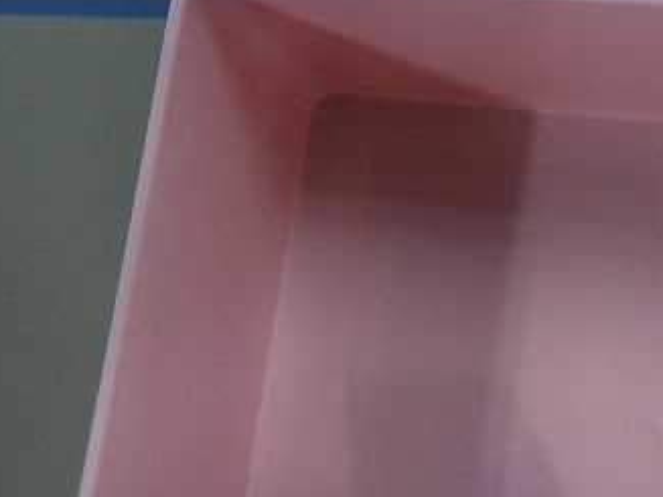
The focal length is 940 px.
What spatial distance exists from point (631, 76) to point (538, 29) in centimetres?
4.5

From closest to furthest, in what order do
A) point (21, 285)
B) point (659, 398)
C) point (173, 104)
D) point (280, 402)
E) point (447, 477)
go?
point (173, 104), point (659, 398), point (447, 477), point (280, 402), point (21, 285)

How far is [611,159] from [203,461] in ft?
0.601

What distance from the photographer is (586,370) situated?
334 millimetres

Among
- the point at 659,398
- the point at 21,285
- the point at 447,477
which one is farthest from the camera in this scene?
the point at 21,285

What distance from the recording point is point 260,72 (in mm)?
335

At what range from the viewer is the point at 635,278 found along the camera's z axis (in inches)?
13.08

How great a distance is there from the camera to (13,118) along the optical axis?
42.6cm

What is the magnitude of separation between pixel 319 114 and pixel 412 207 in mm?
55

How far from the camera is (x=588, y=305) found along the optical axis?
1.104 feet

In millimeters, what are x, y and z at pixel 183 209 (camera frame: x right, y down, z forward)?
(-46, -12, 304)

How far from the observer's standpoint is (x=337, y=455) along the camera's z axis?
1.181 ft

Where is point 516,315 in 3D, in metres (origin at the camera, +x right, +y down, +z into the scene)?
(0.069, 0.025, 0.344)

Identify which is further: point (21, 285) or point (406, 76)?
point (21, 285)

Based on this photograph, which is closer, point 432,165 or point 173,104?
point 173,104

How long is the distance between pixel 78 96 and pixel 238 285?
132 millimetres

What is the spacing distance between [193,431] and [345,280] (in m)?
0.081

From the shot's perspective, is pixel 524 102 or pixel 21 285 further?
pixel 21 285

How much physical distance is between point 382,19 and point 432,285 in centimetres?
10.9

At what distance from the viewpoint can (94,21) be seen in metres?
0.420

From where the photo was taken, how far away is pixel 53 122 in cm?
42.0

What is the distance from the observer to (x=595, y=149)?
1.121 feet

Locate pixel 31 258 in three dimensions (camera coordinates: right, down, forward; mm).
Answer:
(-126, 4, 415)
